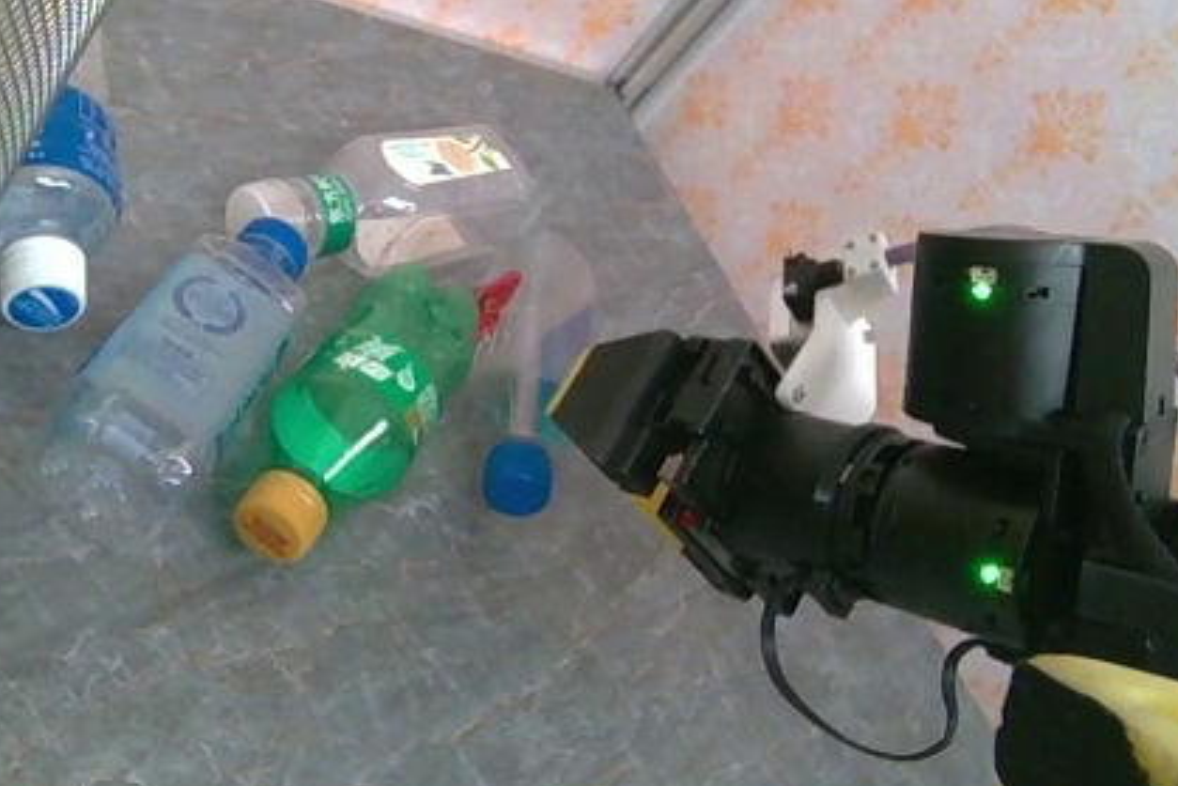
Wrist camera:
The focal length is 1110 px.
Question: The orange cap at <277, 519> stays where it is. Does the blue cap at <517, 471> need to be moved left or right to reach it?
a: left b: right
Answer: a

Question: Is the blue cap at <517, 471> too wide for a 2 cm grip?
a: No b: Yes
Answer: b

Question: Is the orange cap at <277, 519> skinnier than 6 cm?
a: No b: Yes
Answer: b

